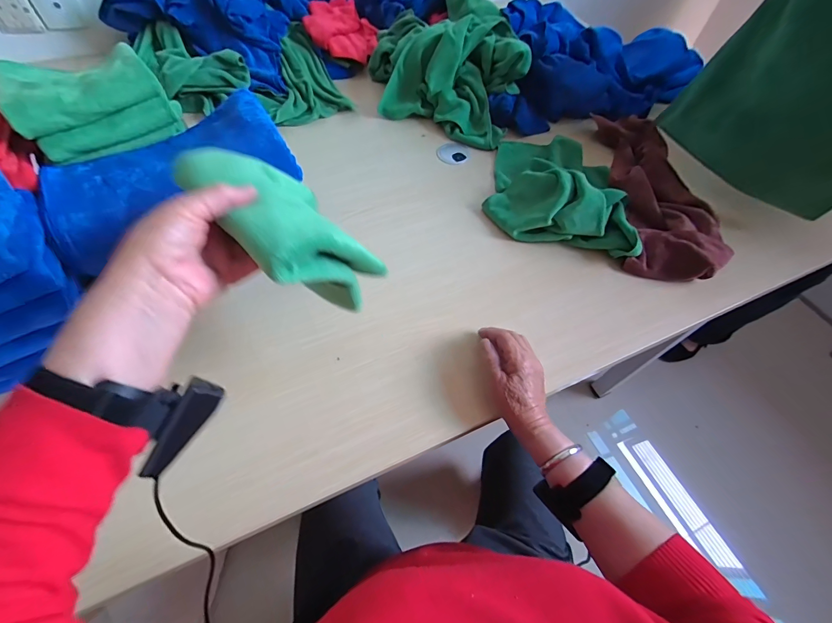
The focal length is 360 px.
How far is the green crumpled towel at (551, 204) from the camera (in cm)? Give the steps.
Edges: (482, 204), (624, 204)
Real size ≈ 25.4 cm
Size in the image = 624 - 482 = 142 px
Distance = focal length × real size / size in the image = 360 × 25.4 / 142 = 64.4 cm
